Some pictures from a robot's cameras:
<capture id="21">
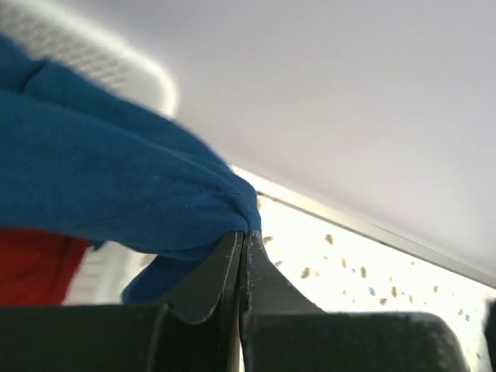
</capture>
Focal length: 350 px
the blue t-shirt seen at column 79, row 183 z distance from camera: 7.6 in
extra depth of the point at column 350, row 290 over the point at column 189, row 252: 13.2 in
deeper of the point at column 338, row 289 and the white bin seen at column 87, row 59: the point at column 338, row 289
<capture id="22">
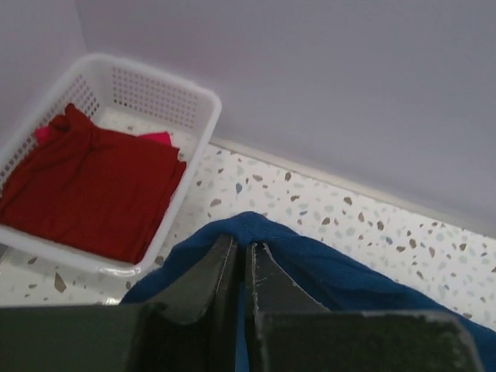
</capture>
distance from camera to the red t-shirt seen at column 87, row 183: 22.4 in
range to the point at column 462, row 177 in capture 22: 24.5 in
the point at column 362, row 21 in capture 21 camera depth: 9.8 in
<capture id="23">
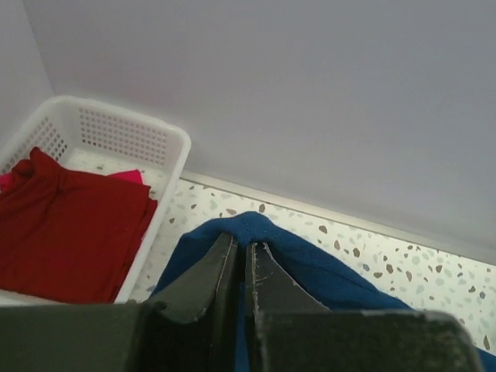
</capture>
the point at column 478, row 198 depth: 23.9 in
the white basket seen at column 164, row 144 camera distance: 25.4 in
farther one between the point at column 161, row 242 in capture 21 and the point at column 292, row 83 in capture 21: the point at column 292, row 83 in capture 21
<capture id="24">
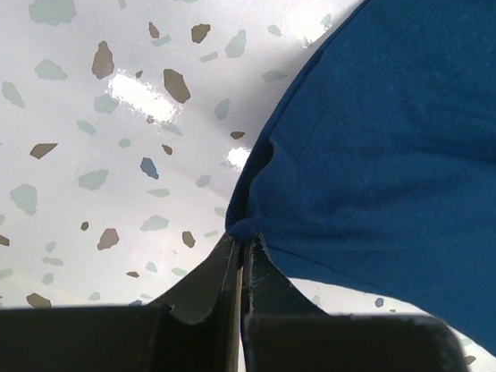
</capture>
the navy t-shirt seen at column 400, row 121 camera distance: 8.6 in
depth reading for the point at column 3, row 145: 8.6 in
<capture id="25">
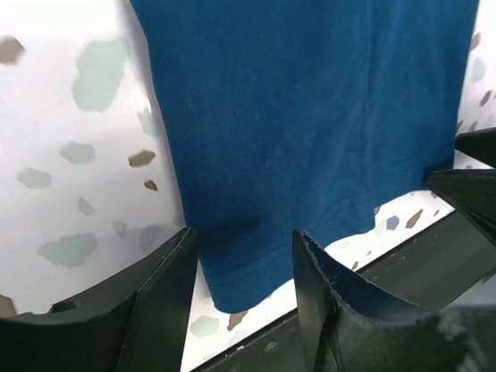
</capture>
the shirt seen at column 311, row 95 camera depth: 6.4 in
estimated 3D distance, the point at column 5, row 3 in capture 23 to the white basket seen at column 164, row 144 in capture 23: 11.6 in
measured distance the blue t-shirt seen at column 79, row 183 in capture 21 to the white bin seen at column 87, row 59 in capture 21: 7.1 in
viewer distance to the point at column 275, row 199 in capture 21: 19.2 in
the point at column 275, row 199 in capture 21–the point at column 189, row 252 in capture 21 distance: 12.8 in
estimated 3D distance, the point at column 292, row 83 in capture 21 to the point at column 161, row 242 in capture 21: 8.3 in
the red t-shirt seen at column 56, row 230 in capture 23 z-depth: 21.9 in
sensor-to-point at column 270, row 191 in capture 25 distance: 6.7 in
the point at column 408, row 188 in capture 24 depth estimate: 9.3 in
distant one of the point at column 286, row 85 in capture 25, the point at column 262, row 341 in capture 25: the point at column 262, row 341 in capture 25
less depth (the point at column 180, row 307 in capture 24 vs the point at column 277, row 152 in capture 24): the point at column 180, row 307 in capture 24
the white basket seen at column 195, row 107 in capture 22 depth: 25.3 in
